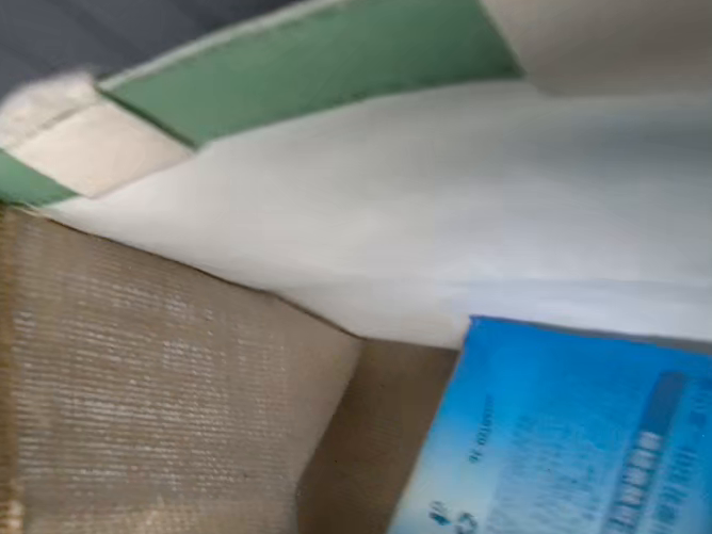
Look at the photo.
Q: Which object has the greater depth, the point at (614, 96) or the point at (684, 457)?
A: My answer is the point at (684, 457).
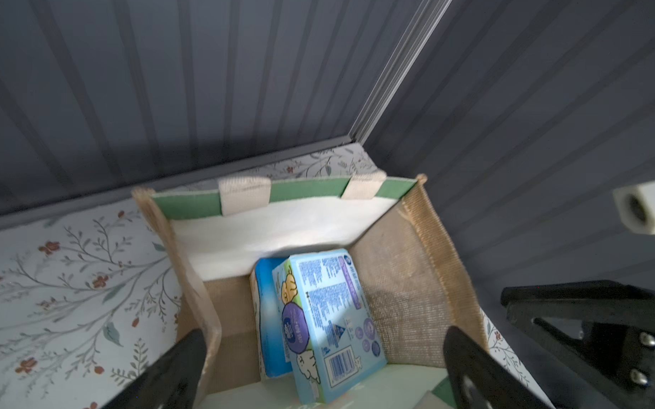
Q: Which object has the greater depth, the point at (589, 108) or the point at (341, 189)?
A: My answer is the point at (589, 108).
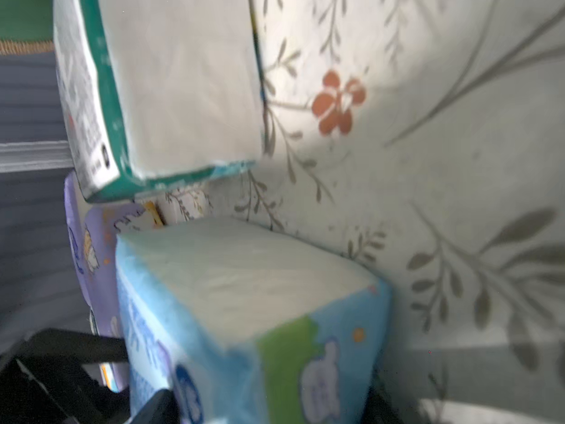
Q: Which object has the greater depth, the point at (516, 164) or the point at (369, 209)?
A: My answer is the point at (369, 209).
